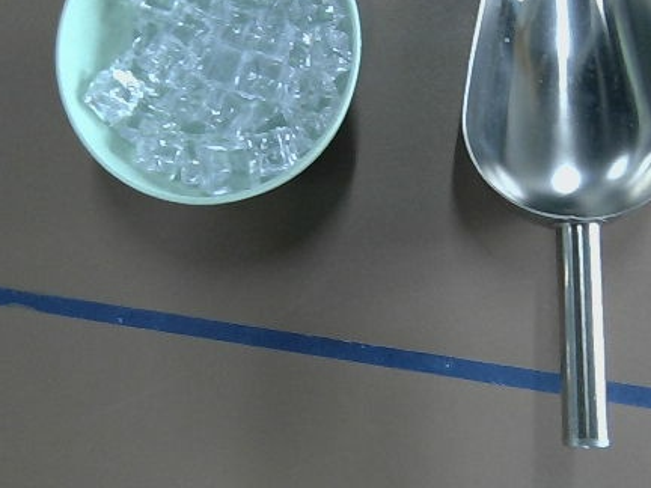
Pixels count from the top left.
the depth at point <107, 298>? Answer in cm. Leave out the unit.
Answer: 37.2
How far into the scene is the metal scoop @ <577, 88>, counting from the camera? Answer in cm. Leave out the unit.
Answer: 30.8
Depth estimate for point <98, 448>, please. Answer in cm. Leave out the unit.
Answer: 36.7
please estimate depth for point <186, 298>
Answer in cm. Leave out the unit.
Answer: 36.5
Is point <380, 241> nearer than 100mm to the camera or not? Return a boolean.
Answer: False
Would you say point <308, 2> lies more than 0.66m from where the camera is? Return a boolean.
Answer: False
